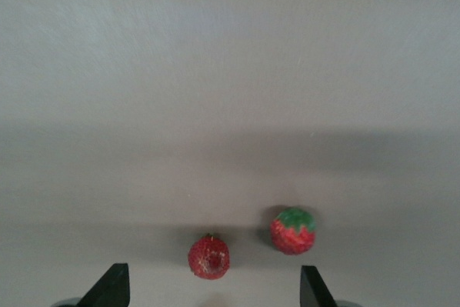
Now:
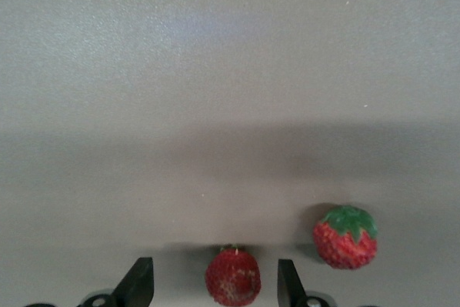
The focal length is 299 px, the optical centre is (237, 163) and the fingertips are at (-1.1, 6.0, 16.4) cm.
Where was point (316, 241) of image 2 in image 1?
[271, 233]
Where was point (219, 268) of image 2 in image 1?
[198, 250]
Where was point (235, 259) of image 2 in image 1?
[210, 244]
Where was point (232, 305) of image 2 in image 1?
[207, 277]
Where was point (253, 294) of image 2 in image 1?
[222, 269]
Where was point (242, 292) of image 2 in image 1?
[214, 267]
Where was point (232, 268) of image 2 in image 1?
[208, 250]
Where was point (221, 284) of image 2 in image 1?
[199, 261]
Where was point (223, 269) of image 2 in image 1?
[201, 251]
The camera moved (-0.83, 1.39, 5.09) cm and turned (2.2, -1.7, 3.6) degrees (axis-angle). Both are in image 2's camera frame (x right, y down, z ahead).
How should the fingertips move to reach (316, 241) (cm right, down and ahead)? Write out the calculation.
Same point in image 1: (271, 233)
Lens distortion: small
Without the rotation = (271, 233) rotated by (-2.2, 1.7, -3.6) degrees = (285, 243)
Parallax in x = 285 - 316 = -31 px
Pixels from centre = 285 - 237 = 48 px
Depth = (focal length · move right - pixels from centre · move ahead) / parallax = (299 · (-0.83) - 48 · 5.09) / (-31) = (-248.17 - 244.32) / (-31) = -492.49 / (-31) = 15.9 cm
Right of the camera = (x - centre x) · depth / focal length = (316 - 237) · 15.9 / 299 = 4.2 cm
Down from the camera = (y - centre y) · depth / focal length = (241 - 163) · 15.9 / 299 = 4.1 cm
From the fingertips = (right, down, depth) - fingertips = (4.2, 4.1, 15.9) - (-1.1, 6.0, 16.4) = (5.3, -1.9, -0.5) cm
Would the fingertips close on that exact spot? no
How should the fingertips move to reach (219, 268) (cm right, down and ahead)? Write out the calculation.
Same point in image 1: (198, 250)
Lens distortion: small
Without the rotation = (198, 250) rotated by (-2.2, 1.7, -3.6) degrees = (213, 264)
Parallax in x = 213 - 219 = -6 px, too small to triangulate
Estimated depth ≈ 15.9 cm
Right of the camera = (x - centre x) · depth / focal length = (219 - 237) · 15.9 / 299 = -1.0 cm
Down from the camera = (y - centre y) · depth / focal length = (268 - 163) · 15.9 / 299 = 5.6 cm
From the fingertips = (right, down, depth) - fingertips = (-1.0, 5.6, 15.9) - (-1.1, 6.0, 16.4) = (0.1, -0.4, -0.5) cm
Would the fingertips close on that exact spot? yes
